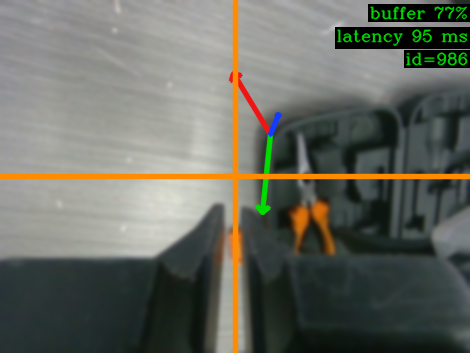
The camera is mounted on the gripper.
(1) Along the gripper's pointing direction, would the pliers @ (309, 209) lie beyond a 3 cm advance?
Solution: Yes
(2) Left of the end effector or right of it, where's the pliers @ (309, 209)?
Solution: Right
